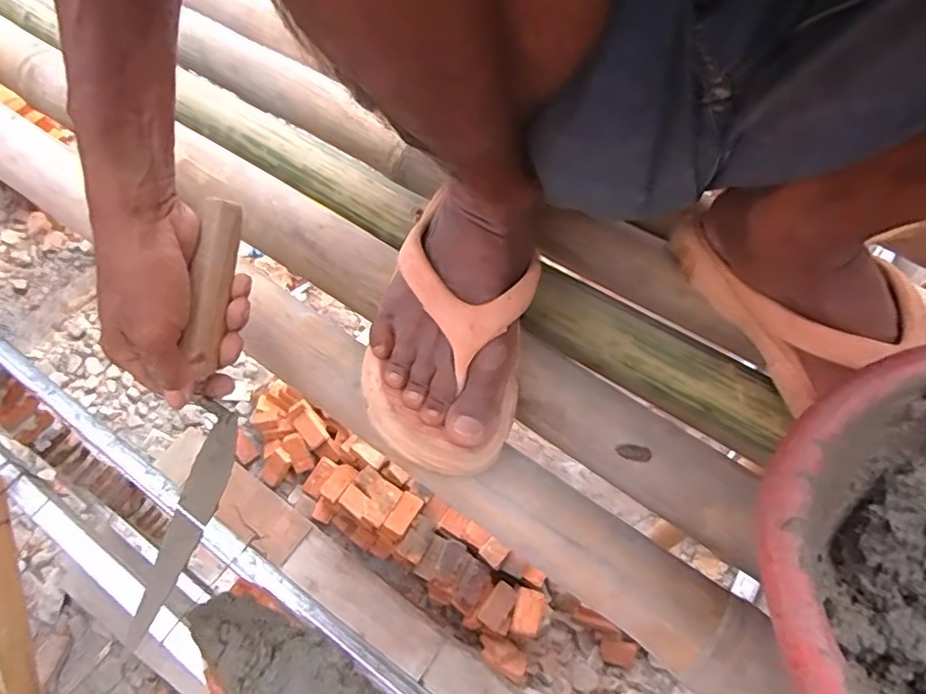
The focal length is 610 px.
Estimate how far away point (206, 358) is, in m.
0.393
